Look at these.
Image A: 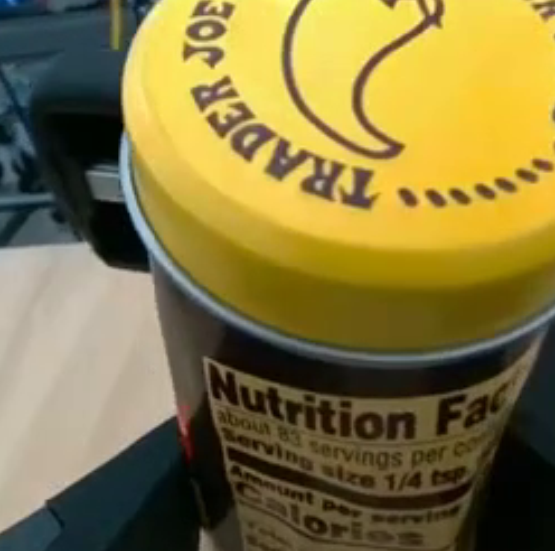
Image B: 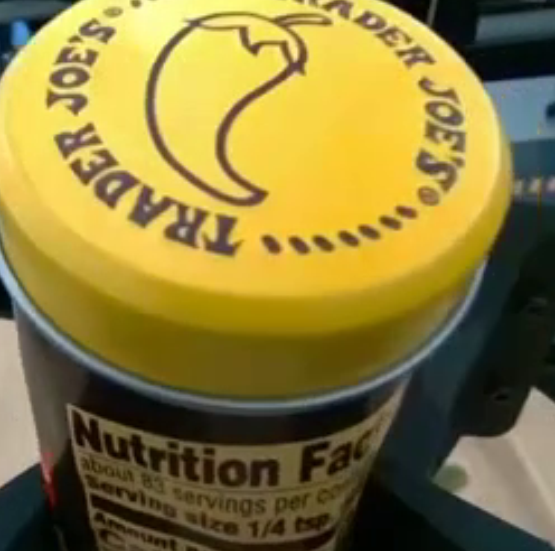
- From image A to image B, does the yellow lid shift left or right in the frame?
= left
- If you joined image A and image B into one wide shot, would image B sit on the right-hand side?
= yes
